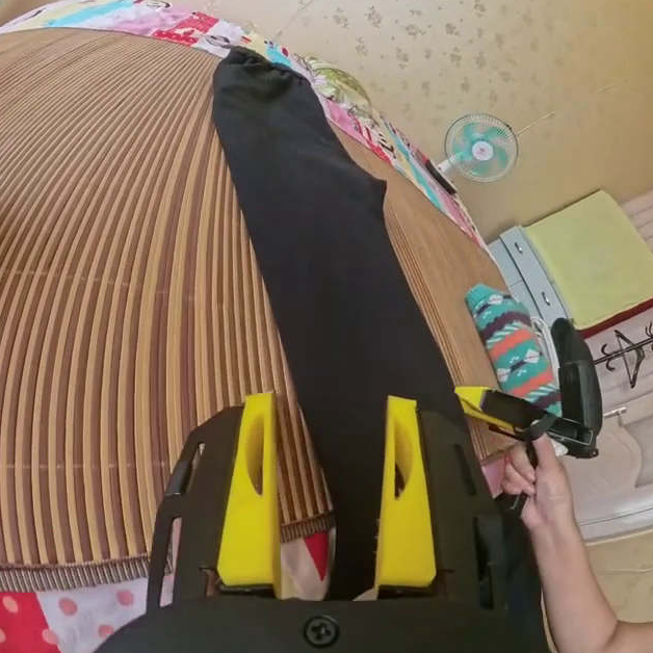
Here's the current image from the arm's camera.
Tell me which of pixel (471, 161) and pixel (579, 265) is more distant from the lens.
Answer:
pixel (579, 265)
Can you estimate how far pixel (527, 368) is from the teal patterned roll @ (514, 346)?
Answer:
~0.06 metres
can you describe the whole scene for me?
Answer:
a pair of black pants is laid out folded on a brown striped mat, with colorful printed fabric showing around the mat's edges. a black and yellow gripper is in the foreground, and a person's hand holds another one on the right. a small fan, some drawers with a yellow-green cover and a patterned wall are in the background.
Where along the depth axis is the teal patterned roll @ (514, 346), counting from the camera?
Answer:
~0.60 metres
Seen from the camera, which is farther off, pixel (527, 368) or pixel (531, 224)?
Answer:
pixel (531, 224)
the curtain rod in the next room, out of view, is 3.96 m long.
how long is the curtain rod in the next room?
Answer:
3.96 m
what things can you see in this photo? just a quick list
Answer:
black pants, striped mat, fan, teal patterned item, hanger, drawers, a person's arm, grippers
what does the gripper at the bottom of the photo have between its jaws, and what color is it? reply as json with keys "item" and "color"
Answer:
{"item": "pants leg", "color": "black"}
